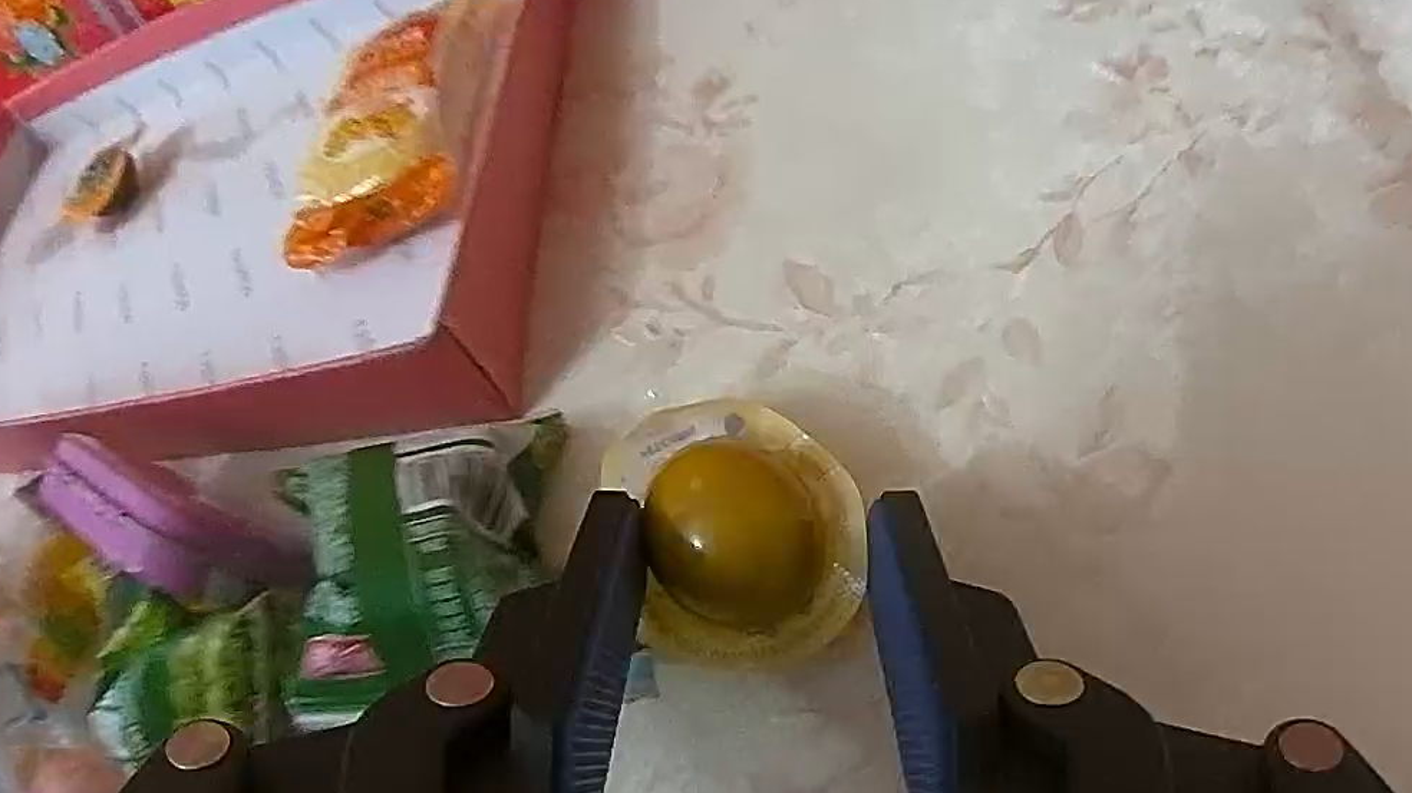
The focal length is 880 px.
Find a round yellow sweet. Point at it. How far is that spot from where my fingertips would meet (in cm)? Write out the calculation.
Where the fingertips would meet: at (770, 531), depth ≈ 12.9 cm
Round yellow sweet: at (731, 521), depth ≈ 11.7 cm
Ahead = object depth − fingertip depth = 11.7 − 12.9 = -1.2 cm
Right of the fingertips ≈ -0.5 cm
Down from the fingertips ≈ -0.5 cm
Total distance = √(ahead² + right² + down²) = √((-1.2)² + (-0.5)² + (-0.5)²) = 1.4 cm
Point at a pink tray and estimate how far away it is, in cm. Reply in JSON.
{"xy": [165, 333], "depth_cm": 20.8}
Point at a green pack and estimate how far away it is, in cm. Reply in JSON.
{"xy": [419, 528], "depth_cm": 11.9}
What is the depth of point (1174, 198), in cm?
16.8
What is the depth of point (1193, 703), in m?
0.113
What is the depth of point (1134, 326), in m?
0.154
